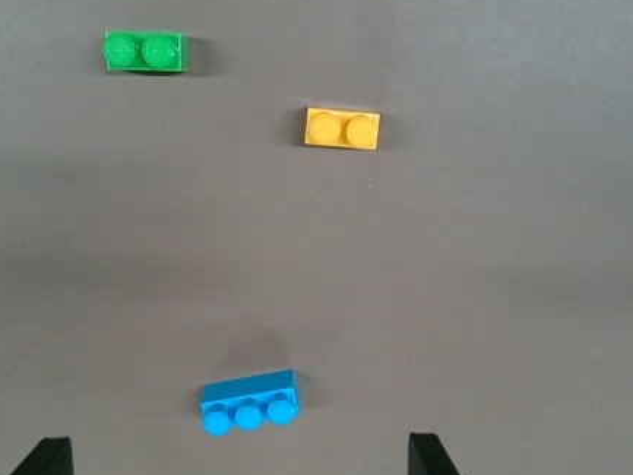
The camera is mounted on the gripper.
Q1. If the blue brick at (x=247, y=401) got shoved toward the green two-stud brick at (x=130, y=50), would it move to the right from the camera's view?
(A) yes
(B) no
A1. B

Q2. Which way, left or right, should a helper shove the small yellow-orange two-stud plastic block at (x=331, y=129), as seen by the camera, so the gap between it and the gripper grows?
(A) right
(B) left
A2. A

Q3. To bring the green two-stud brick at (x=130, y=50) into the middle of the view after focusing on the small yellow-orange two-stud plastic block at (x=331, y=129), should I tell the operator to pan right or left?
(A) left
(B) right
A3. A

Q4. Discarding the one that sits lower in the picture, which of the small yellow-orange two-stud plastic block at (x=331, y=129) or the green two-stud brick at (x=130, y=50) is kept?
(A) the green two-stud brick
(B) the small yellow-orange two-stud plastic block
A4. A

